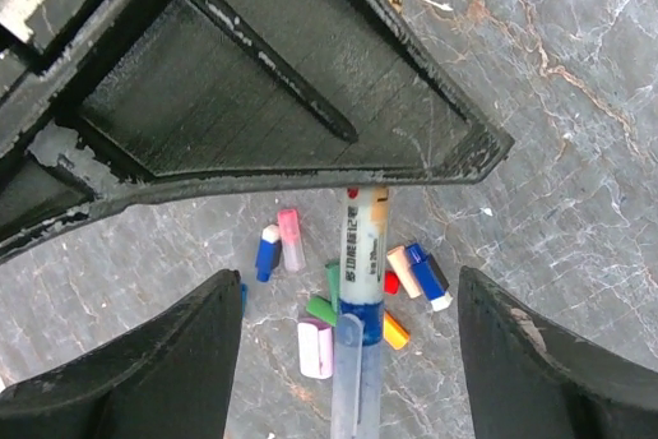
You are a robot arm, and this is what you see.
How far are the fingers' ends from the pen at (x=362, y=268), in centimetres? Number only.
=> 1.6
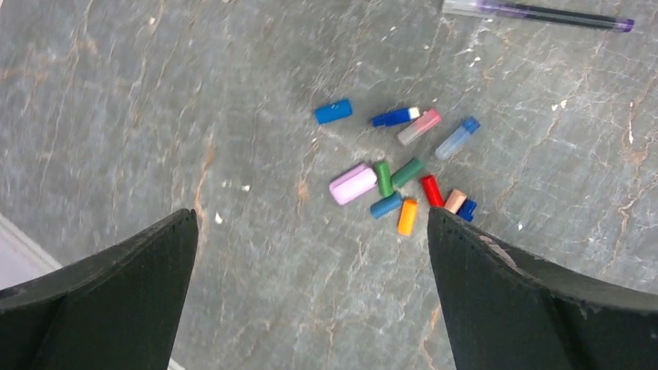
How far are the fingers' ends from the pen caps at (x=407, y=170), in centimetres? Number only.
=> 21.7
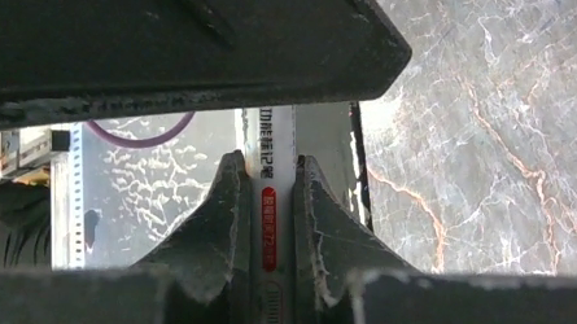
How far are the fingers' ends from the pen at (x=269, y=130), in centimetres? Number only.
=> 3.1
